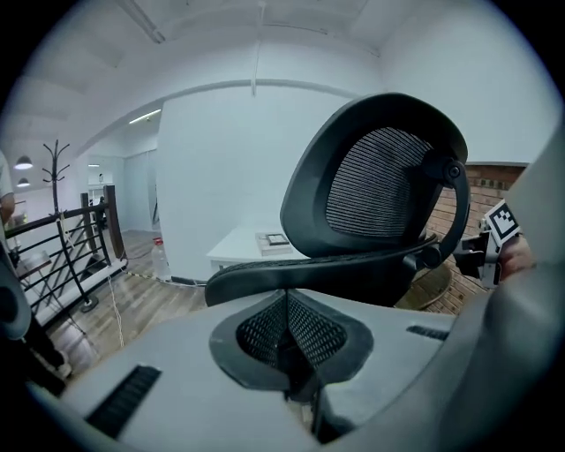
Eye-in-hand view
### I'd like the distance from the camera to the spot at (217, 180). (in centimetres)
111.7

### Tell me if the spot at (190, 251) is beyond 200 cm from the camera. Yes or no?
No

### camera to the spot at (251, 180) distance pls
(in centimetres)
113.9

### Ranking the spot at (203, 140) and the spot at (208, 244) by distance from the camera, which comes out farther?
spot at (208, 244)

### i need the depth for the spot at (303, 125)
(in centimetres)
104.3

### Estimate the camera's range to the spot at (229, 221). (in centimetres)
121.7

